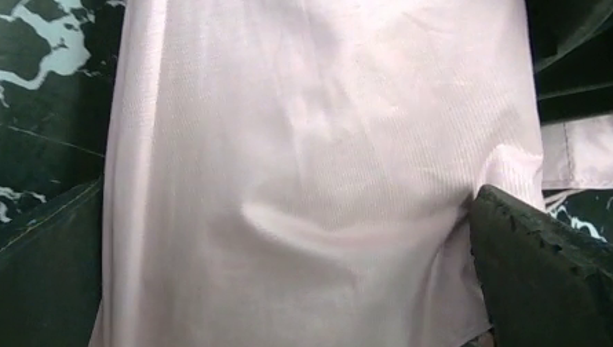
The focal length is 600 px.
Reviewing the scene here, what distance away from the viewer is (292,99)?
0.122 meters

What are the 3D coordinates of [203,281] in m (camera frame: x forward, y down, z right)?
(0.123, 0.022, -0.021)

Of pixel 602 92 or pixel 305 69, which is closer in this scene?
pixel 305 69

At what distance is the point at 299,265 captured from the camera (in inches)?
4.97

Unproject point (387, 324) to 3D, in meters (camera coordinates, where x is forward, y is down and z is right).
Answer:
(0.137, 0.033, 0.018)

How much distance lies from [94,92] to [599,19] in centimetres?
13.2

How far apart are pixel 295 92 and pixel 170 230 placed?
3.8 centimetres

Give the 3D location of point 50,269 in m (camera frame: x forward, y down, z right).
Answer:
(0.111, 0.018, -0.048)

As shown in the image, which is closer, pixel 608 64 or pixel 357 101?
pixel 357 101

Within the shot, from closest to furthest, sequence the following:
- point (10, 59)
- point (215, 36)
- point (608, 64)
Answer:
point (215, 36) → point (10, 59) → point (608, 64)

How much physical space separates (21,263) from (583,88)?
0.164 m

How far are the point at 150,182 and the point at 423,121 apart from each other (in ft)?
0.196

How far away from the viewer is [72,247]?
0.401ft

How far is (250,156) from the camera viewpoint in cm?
12.1

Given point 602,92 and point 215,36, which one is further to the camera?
point 602,92

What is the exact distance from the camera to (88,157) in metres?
0.167

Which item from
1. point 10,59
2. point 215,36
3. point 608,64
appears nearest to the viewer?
point 215,36

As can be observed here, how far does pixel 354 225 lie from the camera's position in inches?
5.07

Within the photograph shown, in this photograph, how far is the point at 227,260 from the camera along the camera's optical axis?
4.85 inches

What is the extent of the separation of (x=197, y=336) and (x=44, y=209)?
4.1cm

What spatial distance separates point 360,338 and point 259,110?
0.055 meters

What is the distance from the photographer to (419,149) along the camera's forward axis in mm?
132

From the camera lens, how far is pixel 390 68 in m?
0.129
